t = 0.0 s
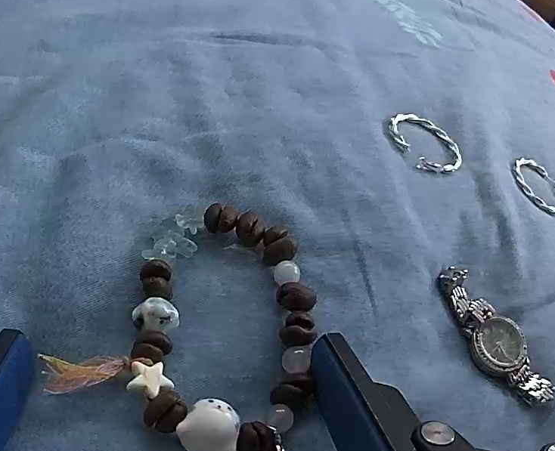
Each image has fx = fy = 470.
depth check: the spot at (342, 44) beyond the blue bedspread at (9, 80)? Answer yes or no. Yes
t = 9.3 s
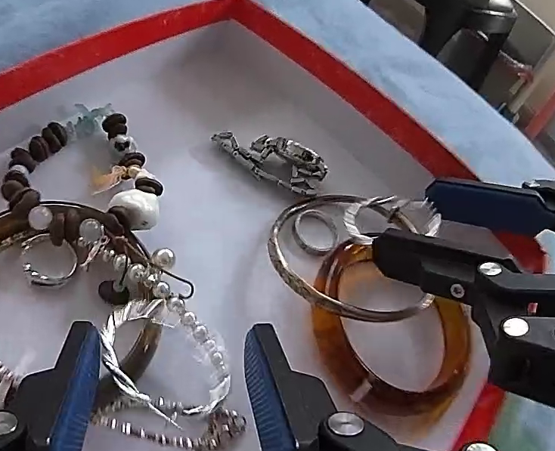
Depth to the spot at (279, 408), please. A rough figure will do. About 3 inches
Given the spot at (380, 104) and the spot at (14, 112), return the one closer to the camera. The spot at (14, 112)
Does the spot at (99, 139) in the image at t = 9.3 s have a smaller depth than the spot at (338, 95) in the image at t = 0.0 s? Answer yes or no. Yes
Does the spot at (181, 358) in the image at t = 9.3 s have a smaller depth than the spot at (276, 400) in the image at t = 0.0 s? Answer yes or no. No
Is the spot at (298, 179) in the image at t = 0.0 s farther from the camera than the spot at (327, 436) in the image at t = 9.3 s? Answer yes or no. Yes
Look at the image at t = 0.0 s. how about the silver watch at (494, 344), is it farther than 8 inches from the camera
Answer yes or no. No
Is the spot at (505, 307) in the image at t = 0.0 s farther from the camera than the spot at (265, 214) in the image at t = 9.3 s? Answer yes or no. No
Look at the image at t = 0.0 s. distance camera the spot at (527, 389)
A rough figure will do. About 6 inches
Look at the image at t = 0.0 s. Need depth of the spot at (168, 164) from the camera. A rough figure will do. About 6 inches
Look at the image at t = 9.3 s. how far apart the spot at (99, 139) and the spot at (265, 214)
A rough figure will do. About 3 inches
